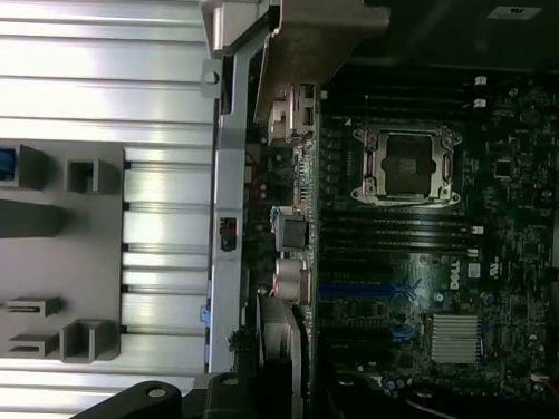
I want to know how far the spot at pixel (358, 145) is from the camera. [m] Just the number. -> 0.413
How far is the spot at pixel (74, 172) from the spot at pixel (491, 338) (m)? Just the number. -> 0.410
camera to the spot at pixel (479, 67) distance pls
[m] Just the number. -> 0.416
Looking at this photo, what's the depth of the spot at pixel (491, 338) (m)? Just the number. -> 0.415
the spot at pixel (74, 172) further from lens than the spot at pixel (324, 35)
Answer yes or no. -> yes
For the log: distance between the spot at pixel (324, 35) and the spot at pixel (358, 145) (m)? Just the number. -> 0.317
The spot at pixel (189, 147) is how far from the camera (m)? Just the number. -> 0.420
